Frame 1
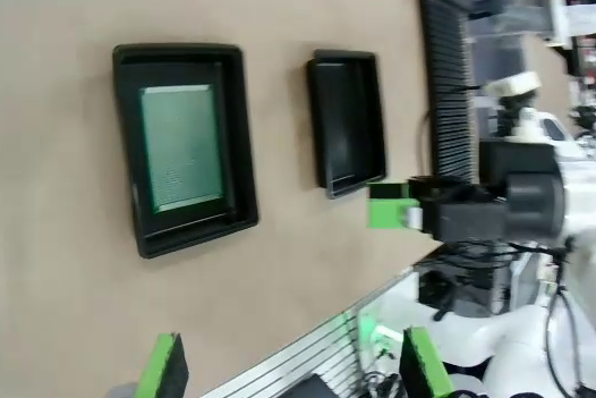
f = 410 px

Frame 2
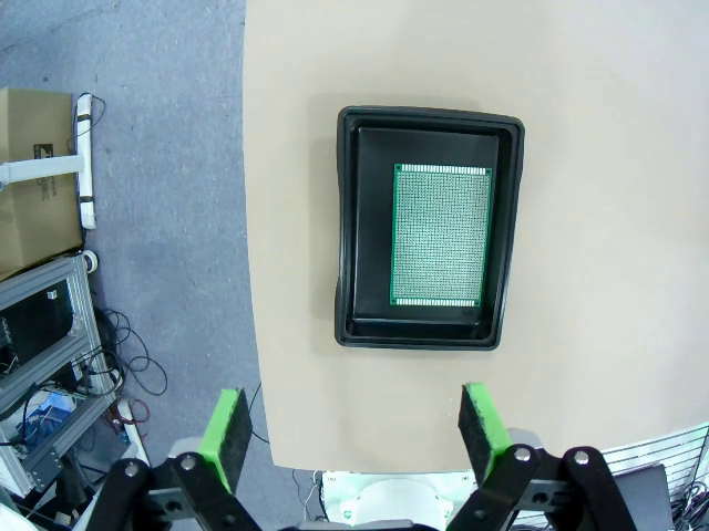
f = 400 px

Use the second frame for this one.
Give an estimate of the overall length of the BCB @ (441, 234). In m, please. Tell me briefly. That's around 0.117m.
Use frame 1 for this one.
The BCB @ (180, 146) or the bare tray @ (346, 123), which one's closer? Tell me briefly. The BCB is nearer the lens.
